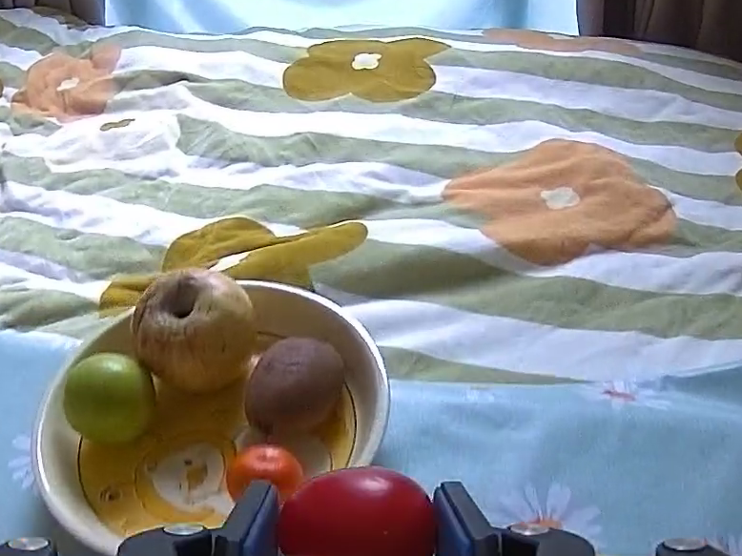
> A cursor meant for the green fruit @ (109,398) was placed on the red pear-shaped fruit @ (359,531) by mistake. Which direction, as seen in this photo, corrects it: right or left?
left
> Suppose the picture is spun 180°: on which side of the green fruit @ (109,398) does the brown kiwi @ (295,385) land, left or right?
left
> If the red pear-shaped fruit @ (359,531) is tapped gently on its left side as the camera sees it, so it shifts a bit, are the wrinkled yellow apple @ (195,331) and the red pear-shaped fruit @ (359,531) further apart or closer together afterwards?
further apart
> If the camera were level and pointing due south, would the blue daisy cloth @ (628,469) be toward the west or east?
west
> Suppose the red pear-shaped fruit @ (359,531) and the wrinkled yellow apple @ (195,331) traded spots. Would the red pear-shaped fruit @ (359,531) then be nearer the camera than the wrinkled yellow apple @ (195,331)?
no
